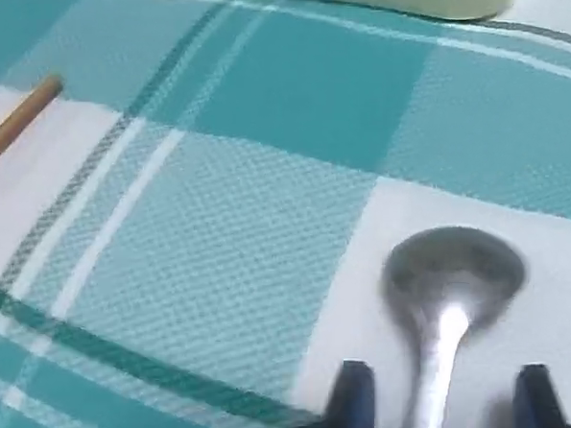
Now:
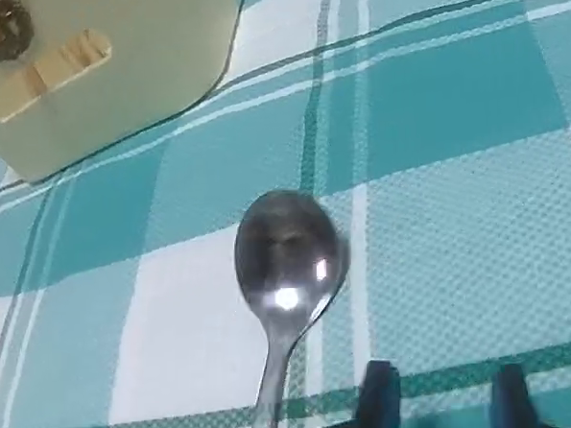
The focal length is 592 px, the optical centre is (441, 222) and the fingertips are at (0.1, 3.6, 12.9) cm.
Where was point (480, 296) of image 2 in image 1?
out of view
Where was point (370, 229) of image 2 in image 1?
out of view
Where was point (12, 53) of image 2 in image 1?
out of view
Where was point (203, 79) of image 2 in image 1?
[488, 1]
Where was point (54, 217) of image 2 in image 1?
[222, 44]
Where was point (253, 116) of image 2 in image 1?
[556, 86]
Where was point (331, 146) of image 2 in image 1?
out of view
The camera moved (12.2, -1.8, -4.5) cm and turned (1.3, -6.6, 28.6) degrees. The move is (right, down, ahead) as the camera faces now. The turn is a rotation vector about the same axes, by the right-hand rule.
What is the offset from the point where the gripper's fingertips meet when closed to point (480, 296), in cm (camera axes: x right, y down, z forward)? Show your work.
Same point in image 1: out of view, so can't triangulate
Estimated depth ≈ 16.7 cm
Right of the camera = (x - centre x) × depth / focal length = (480 - 441) × 16.7 / 592 = 1.1 cm
Down from the camera = (y - centre y) × depth / focal length = (296 - 222) × 16.7 / 592 = 2.1 cm
From the fingertips = (right, down, depth) - fingertips = (1.1, 2.1, 16.7) - (0.1, 3.6, 12.9) = (1.0, -1.5, 3.8) cm
If I closed now, would that point be between the fingertips? no
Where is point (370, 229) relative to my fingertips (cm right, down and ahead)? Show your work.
Same point in image 1: out of view, so can't triangulate
Estimated depth ≈ 19.5 cm
Right of the camera = (x - centre x) × depth / focal length = (370 - 441) × 19.5 / 592 = -2.3 cm
Down from the camera = (y - centre y) × depth / focal length = (229 - 222) × 19.5 / 592 = 0.2 cm
From the fingertips = (right, down, depth) - fingertips = (-2.3, 0.2, 19.5) - (0.1, 3.6, 12.9) = (-2.4, -3.4, 6.6) cm
If I closed now, would that point be between the fingertips? no
